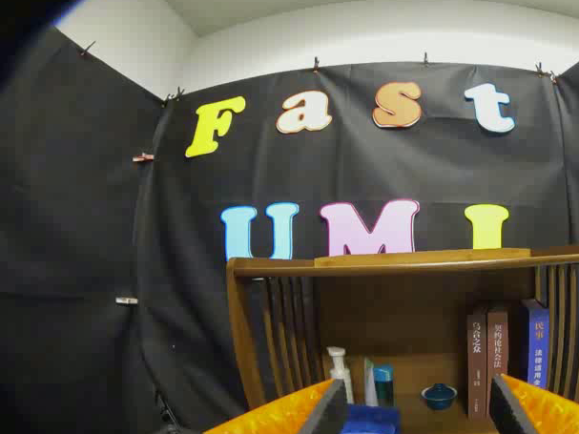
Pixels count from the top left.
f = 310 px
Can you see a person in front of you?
No.
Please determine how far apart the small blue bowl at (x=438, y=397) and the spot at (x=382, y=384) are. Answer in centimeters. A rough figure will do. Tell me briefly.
It's about 13 cm.
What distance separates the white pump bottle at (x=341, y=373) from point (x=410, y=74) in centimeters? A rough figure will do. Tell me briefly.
130 cm or so.
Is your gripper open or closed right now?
It's open.
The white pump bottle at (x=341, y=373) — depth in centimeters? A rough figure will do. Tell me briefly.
Somewhere near 56 cm.
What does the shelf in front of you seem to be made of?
It seems to be made of brown wood.
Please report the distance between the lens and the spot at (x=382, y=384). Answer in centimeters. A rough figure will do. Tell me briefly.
Roughly 52 cm.
